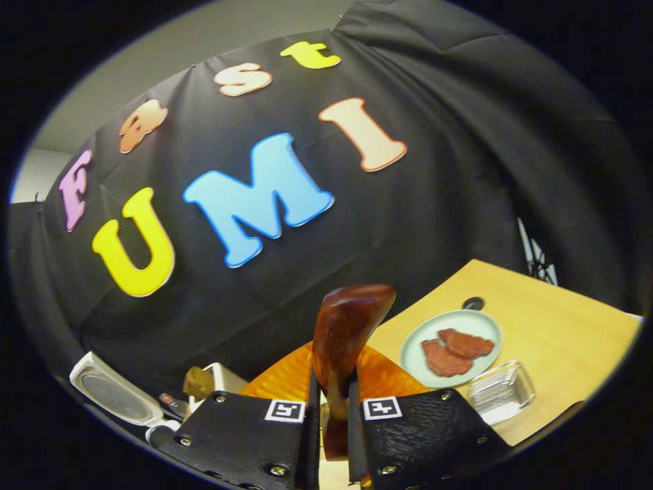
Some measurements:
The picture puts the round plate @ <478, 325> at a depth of 31.5 cm.
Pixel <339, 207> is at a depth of 57.7 cm.
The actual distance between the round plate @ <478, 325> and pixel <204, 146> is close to 84.3 cm.
